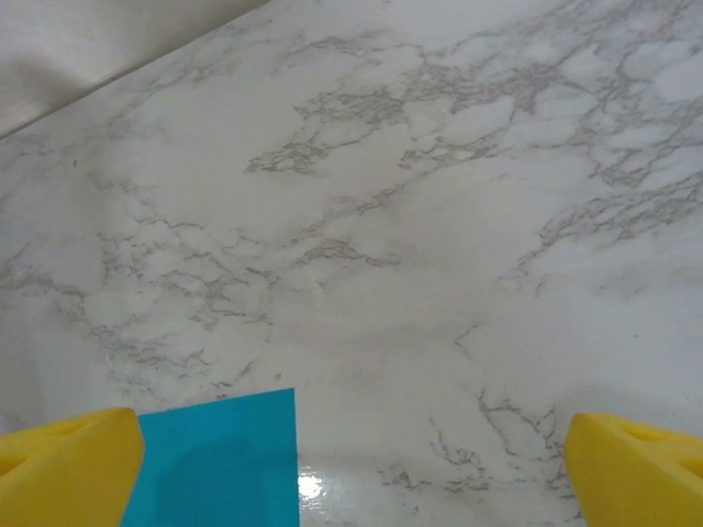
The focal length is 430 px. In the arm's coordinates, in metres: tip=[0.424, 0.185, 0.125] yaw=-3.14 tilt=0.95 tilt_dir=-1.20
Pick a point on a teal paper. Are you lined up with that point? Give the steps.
Teal paper: pixel (221, 460)
Going straight down, the gripper lands at: (468, 450)
Error right in the image ~ -0.132 m
Error up in the image ~ -0.005 m
Image right, in the arm's axes = (cos(yaw), sin(yaw)) = (cos(-3.14), sin(-3.14)) = (-1.000, -0.002)
Image up, in the arm's axes = (-sin(yaw), cos(yaw)) = (0.002, -1.000)
Move = error right * image right + error up * image up = -0.132 * (-1.000, -0.002) + (-0.005) * (0.002, -1.000) = (0.132, 0.005) m
Goal = tip + move = (0.424, 0.185) + (0.132, 0.005) = (0.556, 0.190) m
Distance to move = sqrt(0.132**2 + 0.005**2) = 0.132 m
Lined up (within 0.02 m)? 0.132 >= 0.02, so no
